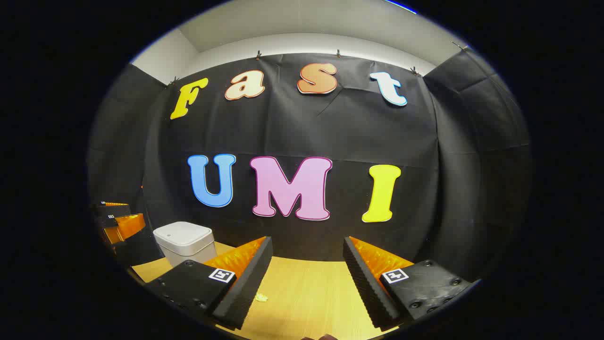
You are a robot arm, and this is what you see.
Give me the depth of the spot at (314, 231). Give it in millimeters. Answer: 761 millimeters.
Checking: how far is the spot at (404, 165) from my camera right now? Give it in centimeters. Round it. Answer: 67 centimeters.
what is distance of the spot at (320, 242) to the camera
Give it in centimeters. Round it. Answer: 77 centimeters.
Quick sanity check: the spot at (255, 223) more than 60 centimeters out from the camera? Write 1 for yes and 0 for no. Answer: 1
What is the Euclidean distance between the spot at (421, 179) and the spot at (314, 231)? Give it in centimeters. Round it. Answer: 70 centimeters.
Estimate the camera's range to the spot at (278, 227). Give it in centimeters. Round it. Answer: 77 centimeters.
